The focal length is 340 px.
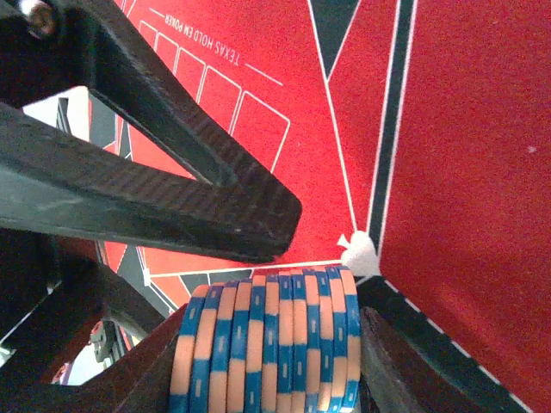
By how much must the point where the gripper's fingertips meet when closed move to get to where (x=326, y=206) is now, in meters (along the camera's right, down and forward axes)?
(0.016, -0.032, 0.022)

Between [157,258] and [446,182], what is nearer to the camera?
[446,182]

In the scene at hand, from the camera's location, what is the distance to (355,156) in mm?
107

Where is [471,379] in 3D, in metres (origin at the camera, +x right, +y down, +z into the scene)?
(0.049, 0.044, 0.084)

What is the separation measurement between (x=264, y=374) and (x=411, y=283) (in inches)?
1.88

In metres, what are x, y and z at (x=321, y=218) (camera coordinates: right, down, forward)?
(0.016, 0.005, 0.120)

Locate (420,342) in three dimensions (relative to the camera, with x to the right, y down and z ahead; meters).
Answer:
(0.041, 0.038, 0.093)

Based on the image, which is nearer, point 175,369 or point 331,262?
point 175,369

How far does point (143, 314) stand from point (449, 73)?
0.136m

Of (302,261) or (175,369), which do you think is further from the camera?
(302,261)

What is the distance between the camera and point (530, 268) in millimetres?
73

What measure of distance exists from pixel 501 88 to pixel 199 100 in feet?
0.473

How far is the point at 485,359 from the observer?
8.1 centimetres

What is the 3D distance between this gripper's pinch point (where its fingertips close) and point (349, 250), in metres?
0.033

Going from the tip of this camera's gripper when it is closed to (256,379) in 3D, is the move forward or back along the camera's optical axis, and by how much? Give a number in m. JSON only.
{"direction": "back", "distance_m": 0.020}

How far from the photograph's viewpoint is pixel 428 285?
0.091m

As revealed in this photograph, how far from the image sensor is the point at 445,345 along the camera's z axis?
8.8 cm

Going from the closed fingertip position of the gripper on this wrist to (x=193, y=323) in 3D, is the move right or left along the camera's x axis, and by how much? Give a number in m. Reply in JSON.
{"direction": "left", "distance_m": 0.021}

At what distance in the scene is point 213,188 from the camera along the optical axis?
62 mm

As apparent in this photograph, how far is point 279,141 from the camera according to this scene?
13.4cm

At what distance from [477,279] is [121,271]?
11.96 inches

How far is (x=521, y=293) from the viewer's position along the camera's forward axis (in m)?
0.075

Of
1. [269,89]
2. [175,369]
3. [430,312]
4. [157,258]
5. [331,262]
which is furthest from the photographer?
[157,258]

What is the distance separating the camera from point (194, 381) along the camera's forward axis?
2.87 inches

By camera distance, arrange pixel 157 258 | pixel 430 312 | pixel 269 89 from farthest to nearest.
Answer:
1. pixel 157 258
2. pixel 269 89
3. pixel 430 312

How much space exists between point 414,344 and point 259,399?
48 millimetres

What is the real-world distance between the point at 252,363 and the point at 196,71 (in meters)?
0.157
